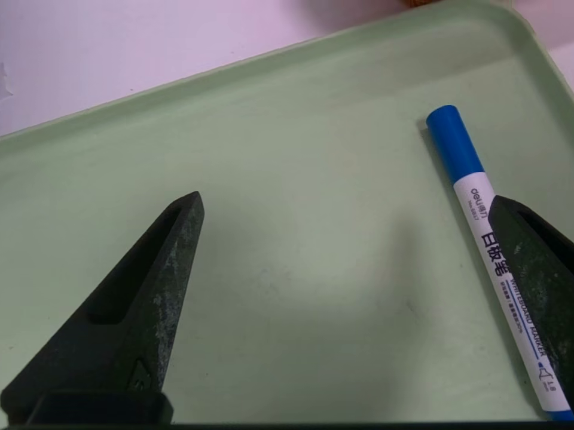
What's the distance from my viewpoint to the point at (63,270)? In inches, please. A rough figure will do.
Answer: 8 in
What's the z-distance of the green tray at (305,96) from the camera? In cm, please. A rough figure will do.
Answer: 22 cm
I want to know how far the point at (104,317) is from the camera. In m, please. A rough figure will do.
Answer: 0.08 m
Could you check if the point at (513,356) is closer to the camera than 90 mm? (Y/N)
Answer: N
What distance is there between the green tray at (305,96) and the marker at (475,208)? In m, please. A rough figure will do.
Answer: 0.11 m
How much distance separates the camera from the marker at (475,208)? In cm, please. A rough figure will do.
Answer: 17 cm
